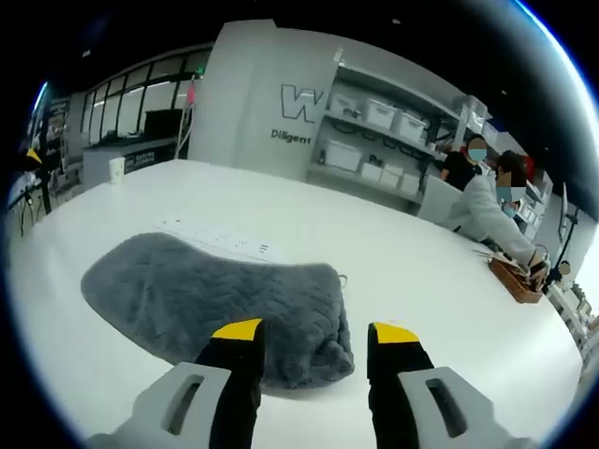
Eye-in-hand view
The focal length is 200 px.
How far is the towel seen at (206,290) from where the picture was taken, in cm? 20.2 centimetres.
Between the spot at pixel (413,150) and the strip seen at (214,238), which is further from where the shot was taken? The spot at pixel (413,150).
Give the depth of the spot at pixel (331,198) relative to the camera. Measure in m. 0.773 metres.
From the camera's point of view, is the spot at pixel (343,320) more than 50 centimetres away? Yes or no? No.
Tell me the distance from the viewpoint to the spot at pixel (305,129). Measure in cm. 223.8 centimetres.
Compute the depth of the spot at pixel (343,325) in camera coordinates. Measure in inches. 8.2 inches.
